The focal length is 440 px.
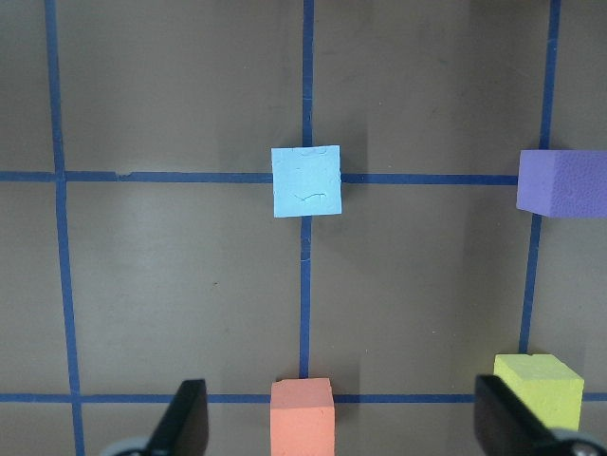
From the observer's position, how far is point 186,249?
1.485ft

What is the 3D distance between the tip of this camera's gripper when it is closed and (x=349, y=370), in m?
0.34

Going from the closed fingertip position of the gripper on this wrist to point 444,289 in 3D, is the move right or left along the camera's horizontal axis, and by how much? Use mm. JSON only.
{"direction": "right", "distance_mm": 135}

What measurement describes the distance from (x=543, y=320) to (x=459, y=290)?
100mm

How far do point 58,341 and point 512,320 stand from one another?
485 mm

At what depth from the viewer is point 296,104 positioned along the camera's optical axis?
431 mm

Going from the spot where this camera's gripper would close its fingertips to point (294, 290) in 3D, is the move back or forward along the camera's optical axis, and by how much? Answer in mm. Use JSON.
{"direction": "forward", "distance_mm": 302}

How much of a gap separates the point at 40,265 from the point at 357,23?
398 mm

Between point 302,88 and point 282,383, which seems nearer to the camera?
point 302,88

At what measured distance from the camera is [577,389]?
42.0cm

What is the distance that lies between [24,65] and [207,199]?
0.21m

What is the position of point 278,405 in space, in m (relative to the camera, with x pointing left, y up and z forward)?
(0.026, -0.172, 0.428)

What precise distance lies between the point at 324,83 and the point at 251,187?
125mm

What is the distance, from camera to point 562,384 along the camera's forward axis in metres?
0.42

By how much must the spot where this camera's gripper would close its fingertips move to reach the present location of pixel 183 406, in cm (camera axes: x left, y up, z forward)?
(4.7, 0.7, -3.3)

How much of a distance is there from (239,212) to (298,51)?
0.545 feet

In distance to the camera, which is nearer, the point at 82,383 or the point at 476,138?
the point at 476,138

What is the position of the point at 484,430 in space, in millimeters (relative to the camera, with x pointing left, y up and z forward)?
(-56, -63, 138)

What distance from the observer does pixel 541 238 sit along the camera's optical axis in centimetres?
45.9

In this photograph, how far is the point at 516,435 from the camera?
11.5cm

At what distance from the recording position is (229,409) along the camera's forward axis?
1.586 ft

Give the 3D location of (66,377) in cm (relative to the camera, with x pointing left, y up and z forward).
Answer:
(25.7, -16.1, 47.3)

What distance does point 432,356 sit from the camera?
0.48m

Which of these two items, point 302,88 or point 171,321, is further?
point 171,321

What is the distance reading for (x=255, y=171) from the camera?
44.1 centimetres
